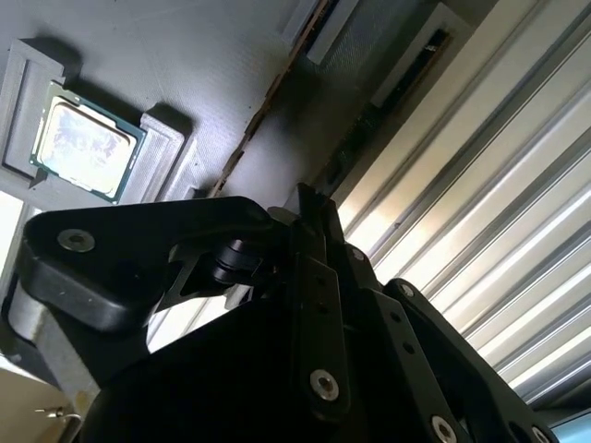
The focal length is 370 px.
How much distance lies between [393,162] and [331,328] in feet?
0.353

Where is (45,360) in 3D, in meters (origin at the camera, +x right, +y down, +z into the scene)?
(-0.047, 0.026, 0.068)

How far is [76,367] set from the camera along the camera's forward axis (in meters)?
0.062

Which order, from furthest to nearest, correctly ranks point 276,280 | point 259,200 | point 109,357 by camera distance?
point 259,200
point 276,280
point 109,357

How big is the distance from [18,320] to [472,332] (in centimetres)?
22.1

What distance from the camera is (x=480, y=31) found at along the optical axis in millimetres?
139

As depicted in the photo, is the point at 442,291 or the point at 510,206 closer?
the point at 510,206

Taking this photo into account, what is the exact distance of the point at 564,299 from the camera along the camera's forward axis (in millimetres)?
203

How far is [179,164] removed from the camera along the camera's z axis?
0.155 m

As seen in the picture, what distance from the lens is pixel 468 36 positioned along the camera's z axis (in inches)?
5.43

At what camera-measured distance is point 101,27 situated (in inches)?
5.18

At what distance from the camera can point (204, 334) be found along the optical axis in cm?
7.4

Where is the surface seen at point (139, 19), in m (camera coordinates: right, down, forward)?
(-0.056, -0.073, 0.130)

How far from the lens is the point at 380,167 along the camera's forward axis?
165 millimetres

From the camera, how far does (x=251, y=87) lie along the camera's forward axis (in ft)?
0.463

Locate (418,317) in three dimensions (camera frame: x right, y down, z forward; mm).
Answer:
(34, 27, 101)

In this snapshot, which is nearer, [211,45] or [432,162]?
[211,45]

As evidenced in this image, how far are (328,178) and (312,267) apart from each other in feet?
0.244

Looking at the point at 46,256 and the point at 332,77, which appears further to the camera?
the point at 332,77

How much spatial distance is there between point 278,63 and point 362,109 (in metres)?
0.037

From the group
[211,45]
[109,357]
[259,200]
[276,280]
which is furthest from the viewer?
[259,200]

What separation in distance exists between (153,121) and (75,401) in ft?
0.345

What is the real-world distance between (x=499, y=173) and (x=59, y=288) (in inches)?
6.85
